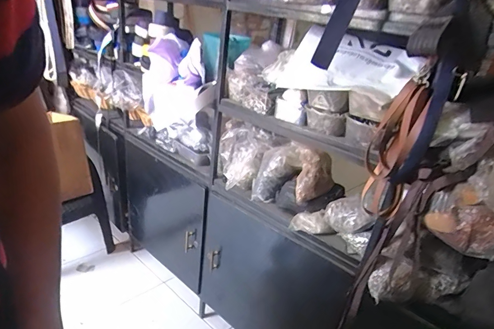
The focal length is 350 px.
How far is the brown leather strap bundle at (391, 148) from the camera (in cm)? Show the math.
Edges: (426, 82), (362, 205)
Physical size ~ 29.1 cm
Size in pixels = sqrt((426 - 362)**2 + (205 - 82)**2) = 139 px
Distance from the camera = focal length * physical size / size in pixels = 350 * 29.1 / 139 = 73.3 cm
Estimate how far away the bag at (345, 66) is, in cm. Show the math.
Edges: (276, 86), (425, 59)
Physical size ~ 35.3 cm
Size in pixels = sqrt((425 - 276)**2 + (86 - 59)**2) = 151 px
Distance from the camera = focal length * physical size / size in pixels = 350 * 35.3 / 151 = 81.8 cm
